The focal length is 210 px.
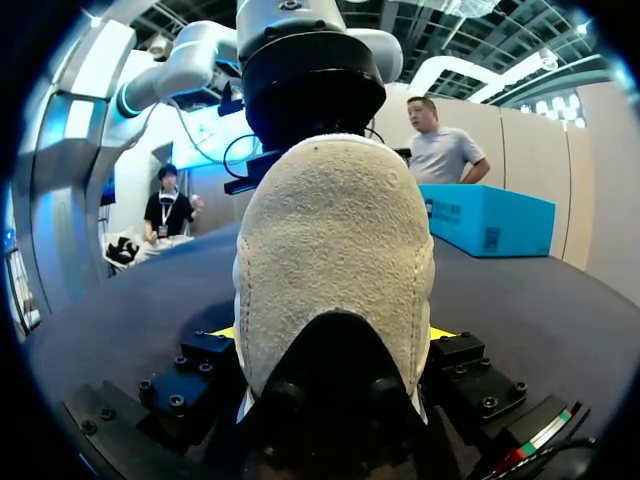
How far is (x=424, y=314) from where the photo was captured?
64mm

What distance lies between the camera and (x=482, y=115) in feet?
4.392

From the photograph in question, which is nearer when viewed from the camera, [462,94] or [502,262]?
[502,262]

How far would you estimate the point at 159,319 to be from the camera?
0.467 ft

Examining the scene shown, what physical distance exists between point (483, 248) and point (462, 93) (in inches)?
171.10

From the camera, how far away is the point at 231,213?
196.8cm

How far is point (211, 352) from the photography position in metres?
0.064

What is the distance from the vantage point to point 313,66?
6.5cm

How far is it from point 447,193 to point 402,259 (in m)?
0.493

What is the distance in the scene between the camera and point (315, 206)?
61 millimetres

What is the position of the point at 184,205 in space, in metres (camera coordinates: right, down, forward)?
(-1.373, -0.374, 1.559)

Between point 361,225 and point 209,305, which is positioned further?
point 209,305

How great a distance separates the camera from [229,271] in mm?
271

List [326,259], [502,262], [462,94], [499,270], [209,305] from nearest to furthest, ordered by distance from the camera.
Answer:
[326,259] < [209,305] < [499,270] < [502,262] < [462,94]

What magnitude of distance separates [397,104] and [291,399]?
6.562 feet

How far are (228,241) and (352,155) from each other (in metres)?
0.448

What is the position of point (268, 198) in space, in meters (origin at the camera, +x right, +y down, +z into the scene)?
(-0.021, -0.015, 0.063)

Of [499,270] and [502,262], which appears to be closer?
[499,270]

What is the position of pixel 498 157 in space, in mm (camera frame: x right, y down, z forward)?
(1553, -837, 1403)

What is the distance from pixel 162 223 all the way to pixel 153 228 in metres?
0.145

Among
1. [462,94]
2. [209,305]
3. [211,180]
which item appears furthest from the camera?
[462,94]

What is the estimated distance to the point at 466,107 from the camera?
137.8 centimetres

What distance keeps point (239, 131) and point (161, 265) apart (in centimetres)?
188.9
